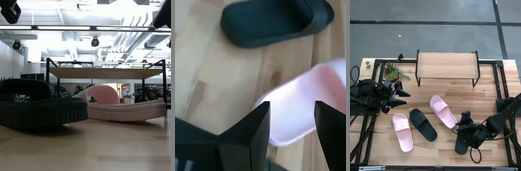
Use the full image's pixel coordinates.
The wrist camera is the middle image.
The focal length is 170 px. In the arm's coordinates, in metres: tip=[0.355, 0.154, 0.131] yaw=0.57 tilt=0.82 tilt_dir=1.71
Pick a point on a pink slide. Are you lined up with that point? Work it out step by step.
Pink slide: pixel (300, 100)
Going straight down, the gripper lands at: (246, 125)
Error right in the image ≈ 0.077 m
Error up in the image ≈ 0.039 m
Image right, in the arm's axes = (cos(yaw), sin(yaw)) = (cos(0.57), sin(0.57)) = (0.842, 0.540)
Image up, in the arm's axes = (-sin(yaw), cos(yaw)) = (-0.540, 0.842)
Move = error right * image right + error up * image up = 0.077 * (0.842, 0.540) + 0.039 * (-0.540, 0.842) = (0.044, 0.074) m
New position = tip + move = (0.355, 0.154) + (0.044, 0.074) = (0.399, 0.228) m
Length of the move = sqrt(0.044^2 + 0.074^2) = 0.086 m
Lined up (within 0.02 m)? 0.086 >= 0.02, so no
